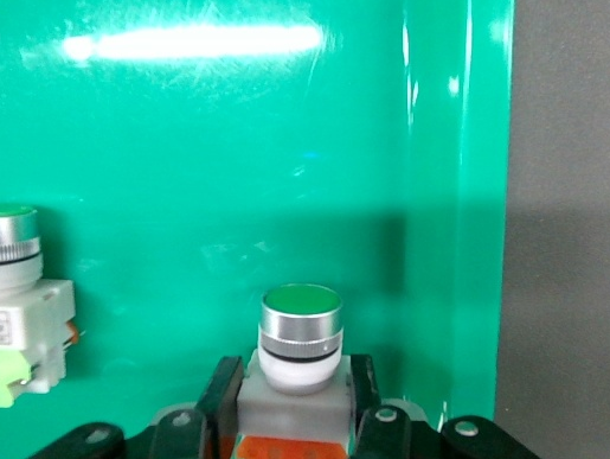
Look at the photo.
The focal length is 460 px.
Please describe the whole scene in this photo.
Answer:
Two push-button components with green caps, silver-coloured rings and pale bodies are seen in a glossy green tray, one near the bottom centre and the other cut off by the left edge. Black gripper fingers reach in from the bottom, on either side of the central component, which has an orange part at its base. A dark grey surface lies beyond the tray on the right, and a bright light is reflected near the top.
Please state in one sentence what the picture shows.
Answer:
The picture shows a black gripper positioned around a green-capped push-button component in a green tray, with a similar component partly visible at the left.
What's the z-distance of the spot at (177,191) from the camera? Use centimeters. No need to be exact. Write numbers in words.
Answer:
sixteen centimetres
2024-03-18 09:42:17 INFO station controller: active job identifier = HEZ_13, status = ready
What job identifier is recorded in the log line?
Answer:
HEZ_13
